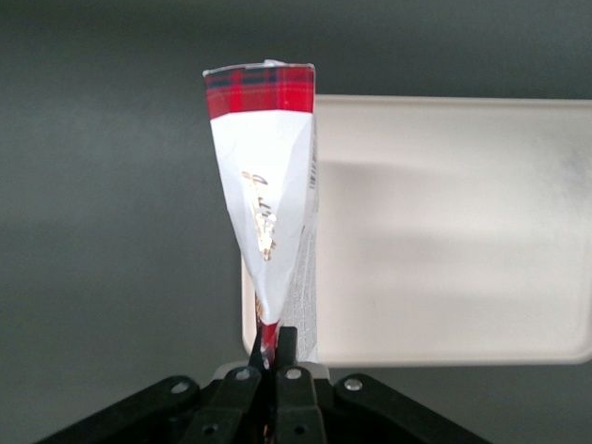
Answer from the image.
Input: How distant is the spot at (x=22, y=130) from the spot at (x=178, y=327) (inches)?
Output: About 9.3 inches
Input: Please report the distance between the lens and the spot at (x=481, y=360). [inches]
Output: About 14.8 inches
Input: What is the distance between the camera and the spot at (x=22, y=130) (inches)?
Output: About 13.5 inches
